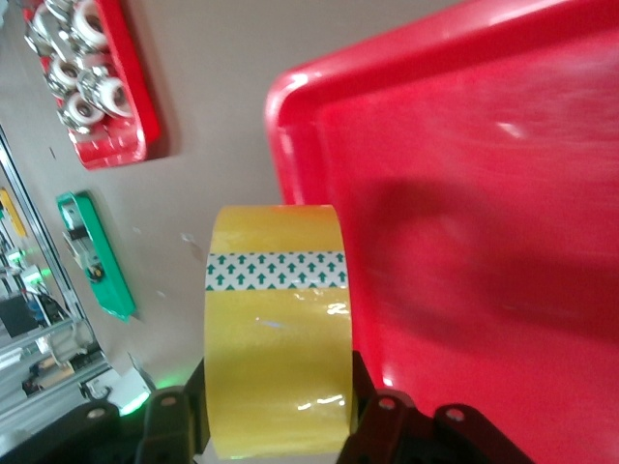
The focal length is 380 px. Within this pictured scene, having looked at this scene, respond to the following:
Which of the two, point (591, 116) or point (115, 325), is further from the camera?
point (115, 325)

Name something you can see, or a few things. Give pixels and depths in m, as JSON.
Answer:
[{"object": "tape", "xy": [276, 330], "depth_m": 0.127}, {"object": "tray", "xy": [464, 193], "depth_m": 0.207}]

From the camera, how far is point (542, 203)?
0.592 feet

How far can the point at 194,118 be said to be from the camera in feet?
1.273

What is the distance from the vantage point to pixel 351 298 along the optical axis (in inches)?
12.21

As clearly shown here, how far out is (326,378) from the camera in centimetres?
12.7

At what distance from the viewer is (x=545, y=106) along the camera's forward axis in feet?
0.541

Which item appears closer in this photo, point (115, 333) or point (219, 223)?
point (219, 223)

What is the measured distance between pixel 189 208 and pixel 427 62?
1.197ft

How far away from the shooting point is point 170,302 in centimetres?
67.8

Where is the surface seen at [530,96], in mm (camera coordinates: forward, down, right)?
(168, -62, 99)

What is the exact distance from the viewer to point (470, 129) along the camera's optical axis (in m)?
0.192

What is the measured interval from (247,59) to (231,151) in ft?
0.296

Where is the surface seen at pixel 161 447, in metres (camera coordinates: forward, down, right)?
(0.089, 0.051, -0.036)

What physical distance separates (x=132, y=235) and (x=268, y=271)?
64.8 centimetres

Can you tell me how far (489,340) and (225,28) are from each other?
0.304 metres

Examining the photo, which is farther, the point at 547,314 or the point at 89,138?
the point at 89,138

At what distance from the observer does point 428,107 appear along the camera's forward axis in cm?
20.4
